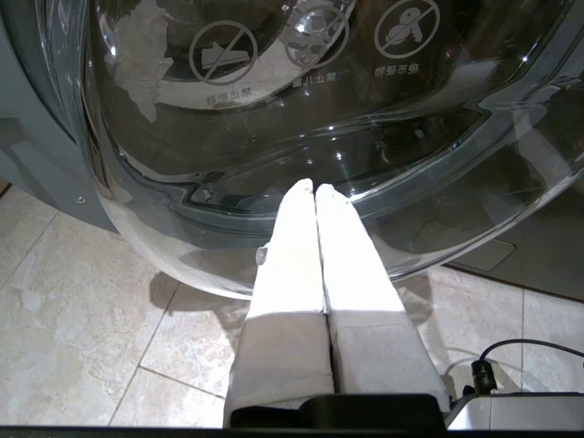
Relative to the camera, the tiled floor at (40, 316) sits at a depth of 0.684 m.
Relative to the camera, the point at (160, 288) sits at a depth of 0.716 m.
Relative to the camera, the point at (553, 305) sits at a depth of 0.844 m.
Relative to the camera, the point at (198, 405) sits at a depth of 0.620 m.
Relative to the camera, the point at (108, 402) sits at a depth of 0.617 m.
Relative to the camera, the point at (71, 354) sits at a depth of 0.652 m.
